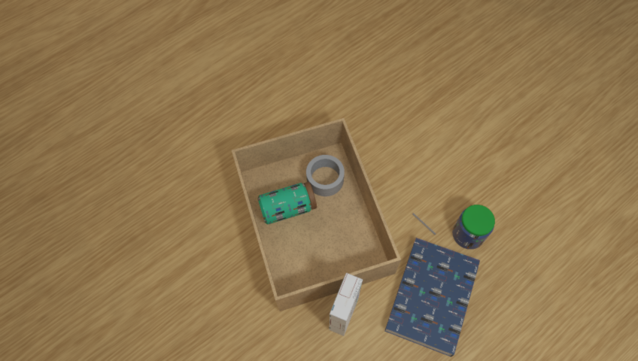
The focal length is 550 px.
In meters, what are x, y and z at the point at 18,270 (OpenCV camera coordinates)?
(-0.757, 0.227, 1.388)

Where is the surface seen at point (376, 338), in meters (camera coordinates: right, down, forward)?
(0.136, 0.375, 1.305)

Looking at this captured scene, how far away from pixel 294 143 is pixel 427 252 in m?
0.440

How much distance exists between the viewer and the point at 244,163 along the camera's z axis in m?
1.457

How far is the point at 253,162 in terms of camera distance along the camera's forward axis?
146.6 centimetres

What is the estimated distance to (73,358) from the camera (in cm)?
129.6

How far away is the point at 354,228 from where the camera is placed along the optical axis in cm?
142.1

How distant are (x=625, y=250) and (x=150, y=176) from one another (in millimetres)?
1250

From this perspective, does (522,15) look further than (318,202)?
Yes

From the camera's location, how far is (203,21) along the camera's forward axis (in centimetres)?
172.2

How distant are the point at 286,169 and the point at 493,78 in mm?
669

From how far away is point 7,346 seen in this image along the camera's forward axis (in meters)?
1.309

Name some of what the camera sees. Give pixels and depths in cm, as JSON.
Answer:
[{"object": "box", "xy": [344, 304], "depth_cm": 115.1}, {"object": "jar", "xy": [287, 202], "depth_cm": 137.2}, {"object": "book", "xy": [433, 297], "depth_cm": 131.1}]

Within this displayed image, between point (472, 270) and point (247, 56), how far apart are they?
35.37 inches

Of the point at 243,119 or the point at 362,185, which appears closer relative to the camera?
the point at 362,185

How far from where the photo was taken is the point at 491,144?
1.523 m

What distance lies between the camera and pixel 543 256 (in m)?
1.386

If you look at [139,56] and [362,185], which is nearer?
[362,185]
